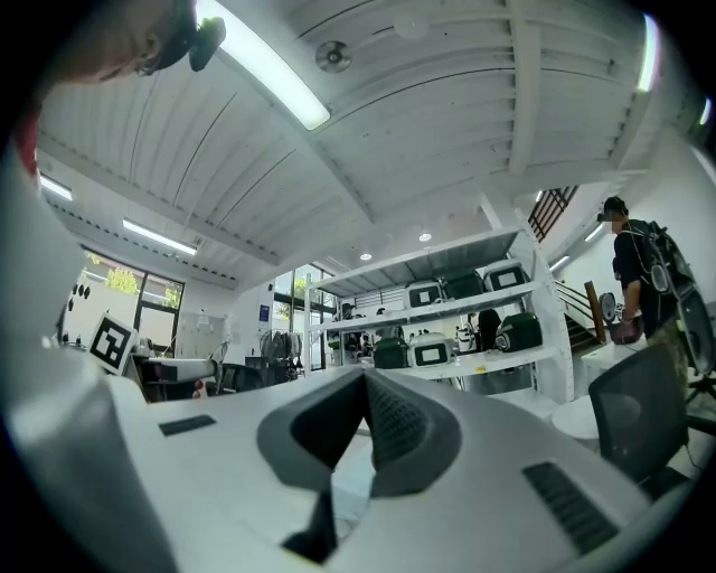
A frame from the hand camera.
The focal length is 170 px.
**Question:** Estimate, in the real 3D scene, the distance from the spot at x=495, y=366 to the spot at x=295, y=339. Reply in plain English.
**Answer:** As the crow flies, the spot at x=495, y=366 to the spot at x=295, y=339 is 5.21 meters.

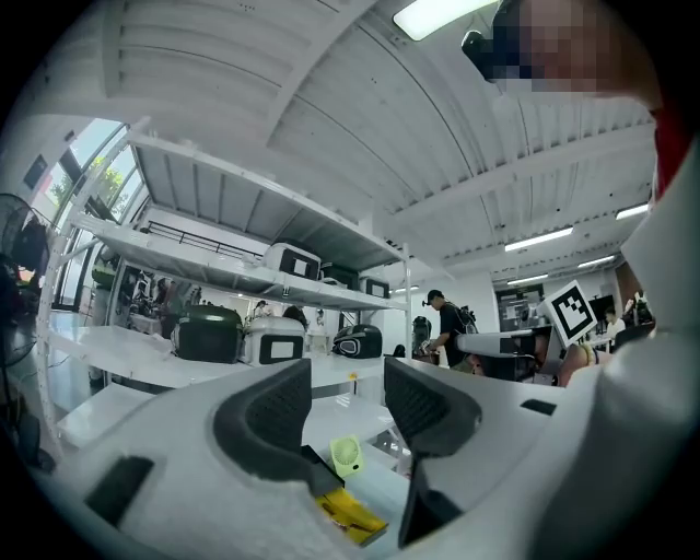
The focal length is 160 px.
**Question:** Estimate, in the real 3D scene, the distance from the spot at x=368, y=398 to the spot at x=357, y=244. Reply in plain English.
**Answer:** As the crow flies, the spot at x=368, y=398 to the spot at x=357, y=244 is 1.41 meters.

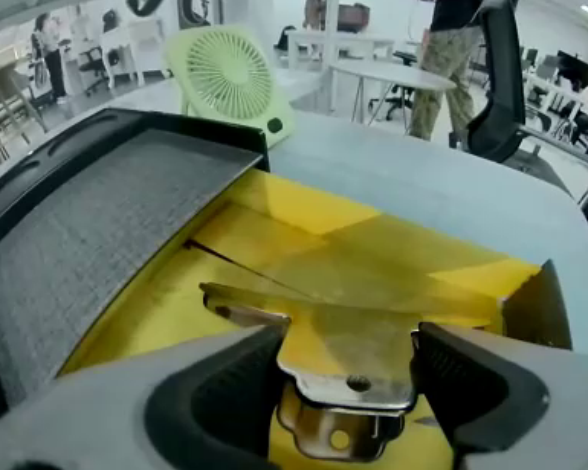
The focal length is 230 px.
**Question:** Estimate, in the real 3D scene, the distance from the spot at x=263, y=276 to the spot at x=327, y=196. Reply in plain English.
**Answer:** As the crow flies, the spot at x=263, y=276 to the spot at x=327, y=196 is 0.07 meters.

